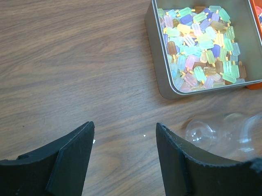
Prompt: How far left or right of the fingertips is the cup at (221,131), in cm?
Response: Roughly 17.8 cm to the right for the cup at (221,131).

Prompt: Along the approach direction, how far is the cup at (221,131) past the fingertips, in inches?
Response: 3.0 in.

